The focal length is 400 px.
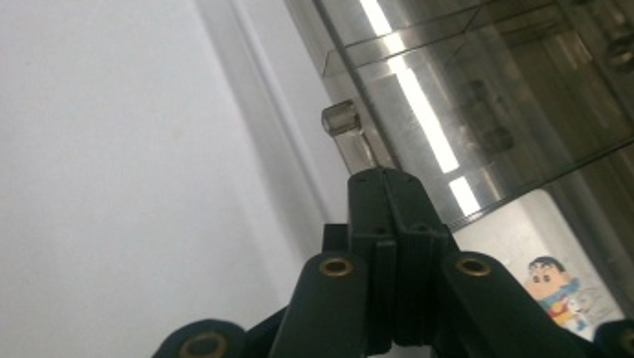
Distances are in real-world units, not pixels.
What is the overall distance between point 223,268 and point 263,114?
6.8 centimetres

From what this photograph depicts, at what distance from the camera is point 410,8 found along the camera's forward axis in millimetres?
204

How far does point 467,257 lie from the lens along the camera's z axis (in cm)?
7.2

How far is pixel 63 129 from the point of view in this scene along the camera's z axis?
163mm

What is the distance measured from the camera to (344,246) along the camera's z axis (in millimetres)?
85

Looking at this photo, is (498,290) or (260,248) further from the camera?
(260,248)

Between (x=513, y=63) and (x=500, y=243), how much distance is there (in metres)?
0.074

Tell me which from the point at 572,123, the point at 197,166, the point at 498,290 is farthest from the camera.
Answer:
the point at 197,166

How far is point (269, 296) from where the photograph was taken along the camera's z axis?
156mm

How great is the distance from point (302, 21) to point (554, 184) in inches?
5.38

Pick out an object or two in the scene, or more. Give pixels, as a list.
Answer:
- small clear drawer handle (342, 122)
- cartoon sticker (552, 287)

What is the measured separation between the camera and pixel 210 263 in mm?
156

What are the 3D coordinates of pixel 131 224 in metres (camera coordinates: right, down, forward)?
(-0.071, 0.018, 0.156)

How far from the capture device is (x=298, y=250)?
0.162 meters

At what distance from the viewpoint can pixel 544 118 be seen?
15.1cm

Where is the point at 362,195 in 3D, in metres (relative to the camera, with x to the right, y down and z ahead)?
(0.011, 0.004, 0.093)

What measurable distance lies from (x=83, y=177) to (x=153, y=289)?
52 mm

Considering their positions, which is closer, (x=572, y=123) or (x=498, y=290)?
(x=498, y=290)
